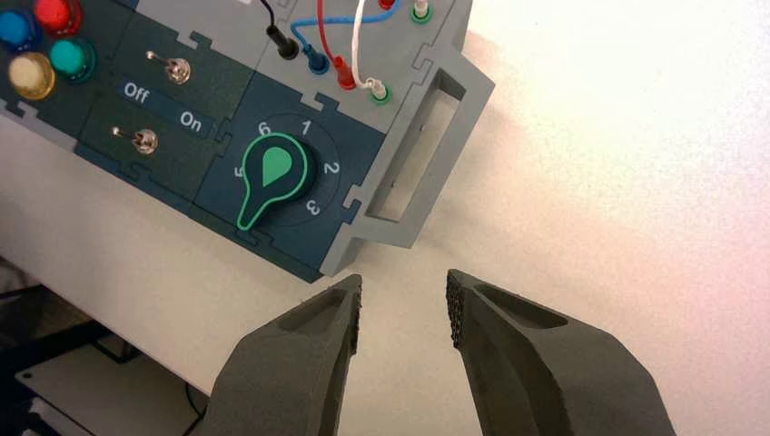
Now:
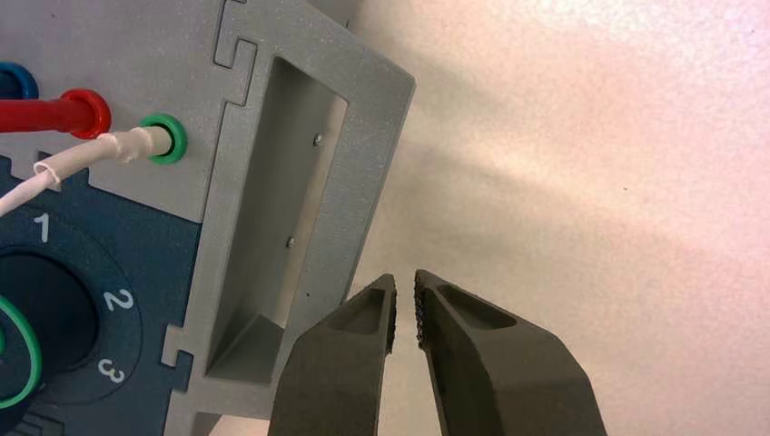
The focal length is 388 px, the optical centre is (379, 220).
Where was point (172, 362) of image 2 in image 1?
[349, 206]
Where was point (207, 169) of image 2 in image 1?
[397, 110]
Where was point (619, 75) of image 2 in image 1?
[588, 123]
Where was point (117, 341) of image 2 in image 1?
[323, 190]
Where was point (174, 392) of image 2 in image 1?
[344, 223]
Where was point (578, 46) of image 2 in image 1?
[567, 105]
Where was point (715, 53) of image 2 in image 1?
[637, 119]
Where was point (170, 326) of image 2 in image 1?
[354, 185]
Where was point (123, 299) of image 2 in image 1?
[333, 167]
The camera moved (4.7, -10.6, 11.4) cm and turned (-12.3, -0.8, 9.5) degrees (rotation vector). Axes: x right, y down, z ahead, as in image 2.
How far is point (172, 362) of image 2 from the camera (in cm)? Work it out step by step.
Match in image 1: (349, 206)
Lens distortion: small
Corrected for the turn = (349, 206) rotated by (12.3, 0.8, -9.5) degrees = (345, 126)
Parallax in y = 126 - 362 = -236 px
Pixels from centre = 126 - 220 = -94 px
Depth = (focal length * move down - pixels from centre * move ahead) / parallax = (388 * (-10.6) - (-94) * 11.4) / (-236) = (-4112.8 - (-1071.6)) / (-236) = -3041.2 / (-236) = 12.9 cm
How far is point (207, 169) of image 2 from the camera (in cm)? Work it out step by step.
Match in image 1: (397, 110)
Lens distortion: small
Corrected for the turn = (397, 110) rotated by (12.3, 0.8, -9.5) degrees = (377, 11)
Parallax in x = 377 - 207 = 170 px
Pixels from centre = 377 - 379 = -2 px
Depth = (focal length * move right - pixels from centre * move ahead) / parallax = (388 * 4.7 - (-2) * 11.4) / 170 = (1823.6 - (-22.8)) / 170 = 1846.4 / 170 = 10.9 cm
